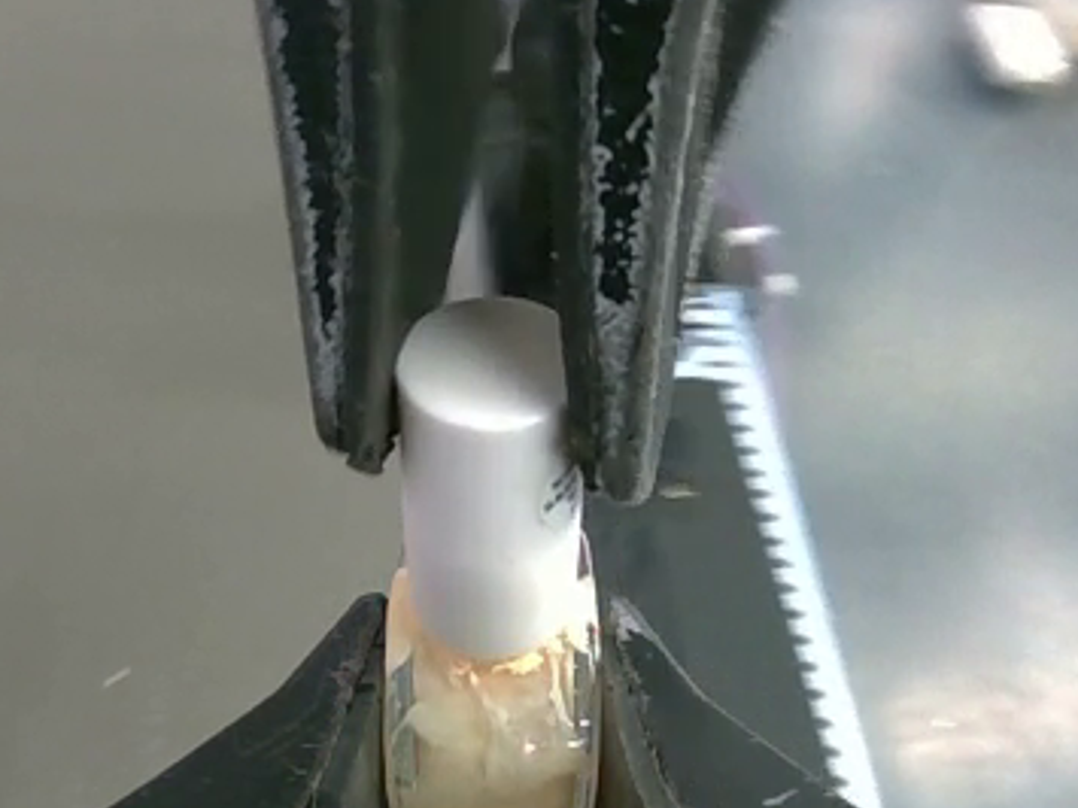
(1) Of the two objects the bottle and the white cap at (481, 366), which is shorter lengthwise in real life?
Solution: The white cap
(2) To get to the bottle, does the white cap at (481, 366) need to travel up or down in the frame?
Solution: Down
